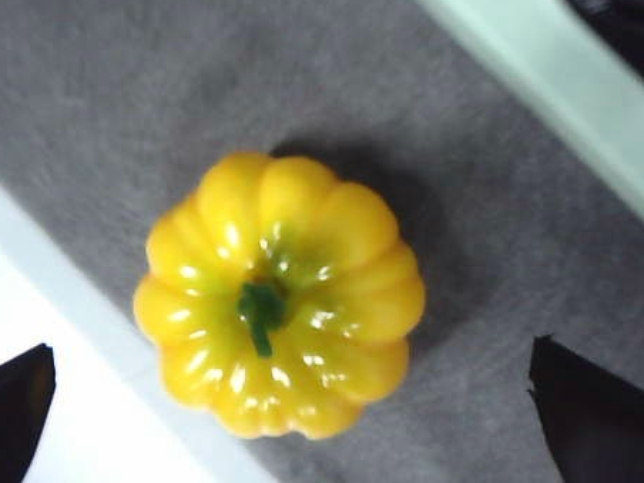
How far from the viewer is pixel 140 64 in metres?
0.22

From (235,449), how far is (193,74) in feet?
0.43

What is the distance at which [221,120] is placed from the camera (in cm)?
21.6

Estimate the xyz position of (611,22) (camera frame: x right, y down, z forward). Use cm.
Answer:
(6.4, -4.9, 14.3)

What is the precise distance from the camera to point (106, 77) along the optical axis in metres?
0.22

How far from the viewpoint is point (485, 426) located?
21.8 cm

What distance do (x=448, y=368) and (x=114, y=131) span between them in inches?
5.51

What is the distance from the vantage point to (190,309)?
6.81 inches

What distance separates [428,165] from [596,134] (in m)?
0.07

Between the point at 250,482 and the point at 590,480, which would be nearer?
the point at 590,480

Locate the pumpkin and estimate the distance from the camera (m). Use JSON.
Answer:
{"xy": [278, 292], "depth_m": 0.169}

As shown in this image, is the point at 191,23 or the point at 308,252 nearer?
the point at 308,252

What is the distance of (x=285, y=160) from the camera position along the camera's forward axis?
0.585ft

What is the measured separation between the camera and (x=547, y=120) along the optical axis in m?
0.16

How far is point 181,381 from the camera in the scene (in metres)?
0.18

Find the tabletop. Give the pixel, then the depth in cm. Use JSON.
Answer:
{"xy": [40, 26], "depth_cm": 22.1}

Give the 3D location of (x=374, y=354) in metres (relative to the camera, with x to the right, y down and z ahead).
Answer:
(0.013, 0.029, 0.169)

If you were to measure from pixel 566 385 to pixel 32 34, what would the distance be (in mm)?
207
